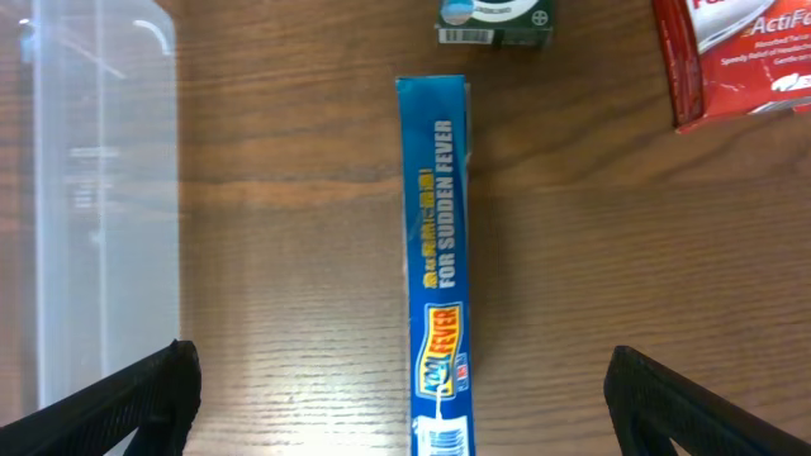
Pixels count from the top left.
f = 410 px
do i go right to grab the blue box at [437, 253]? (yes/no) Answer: yes
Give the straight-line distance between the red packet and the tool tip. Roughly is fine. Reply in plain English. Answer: 230 millimetres from the fingertips.
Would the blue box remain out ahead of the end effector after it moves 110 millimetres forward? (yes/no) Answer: no
